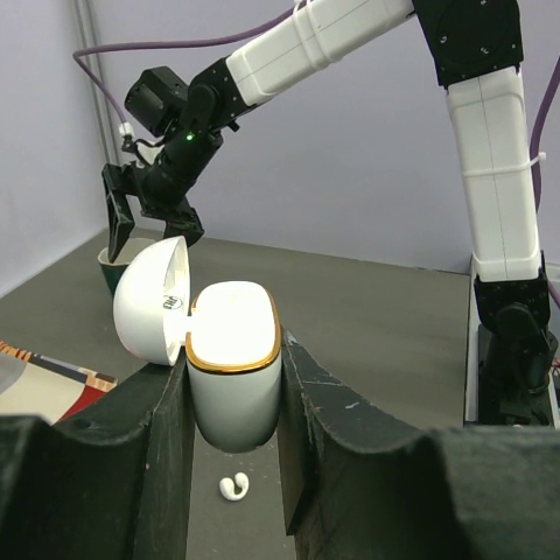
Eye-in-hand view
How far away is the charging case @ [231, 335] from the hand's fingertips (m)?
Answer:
Around 0.033 meters
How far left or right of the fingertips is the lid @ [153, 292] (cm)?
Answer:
Left: 2.1 centimeters
